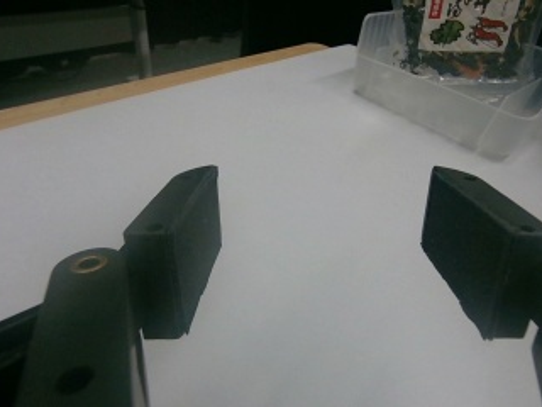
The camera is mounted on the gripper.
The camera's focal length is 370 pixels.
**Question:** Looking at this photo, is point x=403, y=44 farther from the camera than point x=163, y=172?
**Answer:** Yes

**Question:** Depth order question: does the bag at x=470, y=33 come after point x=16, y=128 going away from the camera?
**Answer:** Yes

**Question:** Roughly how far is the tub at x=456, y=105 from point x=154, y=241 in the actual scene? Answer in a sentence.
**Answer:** The straight-line distance between the tub at x=456, y=105 and point x=154, y=241 is 0.398 m.

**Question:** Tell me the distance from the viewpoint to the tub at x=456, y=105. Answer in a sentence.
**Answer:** The tub at x=456, y=105 lies at roughly 0.383 m from the camera.

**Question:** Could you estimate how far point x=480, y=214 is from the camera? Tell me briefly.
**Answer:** The image puts point x=480, y=214 at a depth of 0.079 m.

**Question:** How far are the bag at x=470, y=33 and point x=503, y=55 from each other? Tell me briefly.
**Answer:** From the bag at x=470, y=33 to point x=503, y=55 it is 0.047 m.

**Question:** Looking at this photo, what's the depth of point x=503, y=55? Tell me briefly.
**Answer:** Looking through the camera, point x=503, y=55 is about 0.399 m away.

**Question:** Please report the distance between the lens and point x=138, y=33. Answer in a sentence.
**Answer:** From the viewpoint of this photo, point x=138, y=33 is 1.680 m away.

